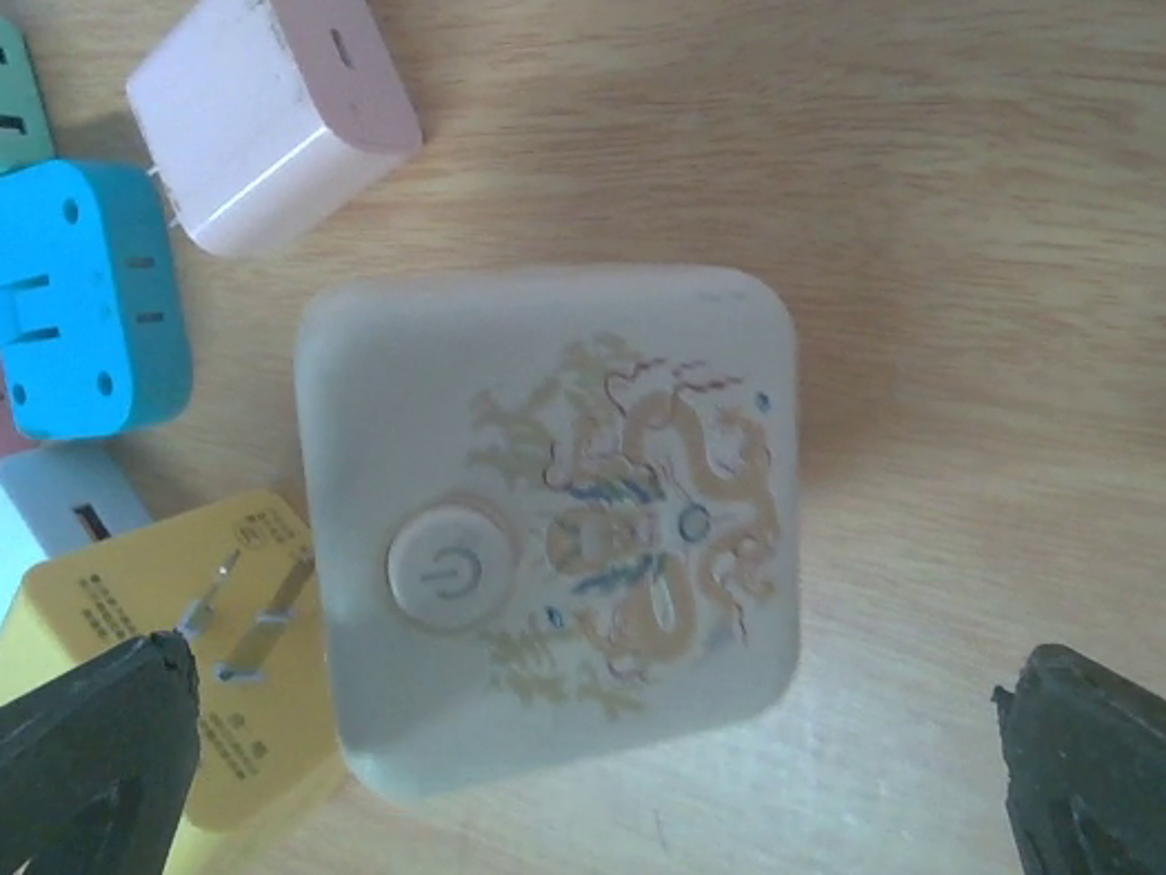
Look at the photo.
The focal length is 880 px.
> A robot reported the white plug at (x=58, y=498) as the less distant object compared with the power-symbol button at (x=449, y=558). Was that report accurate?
No
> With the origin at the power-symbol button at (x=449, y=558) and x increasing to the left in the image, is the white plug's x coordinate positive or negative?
Positive
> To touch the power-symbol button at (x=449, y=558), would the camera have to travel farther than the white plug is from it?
No
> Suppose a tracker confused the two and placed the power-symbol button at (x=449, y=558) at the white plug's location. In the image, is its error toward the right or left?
Left
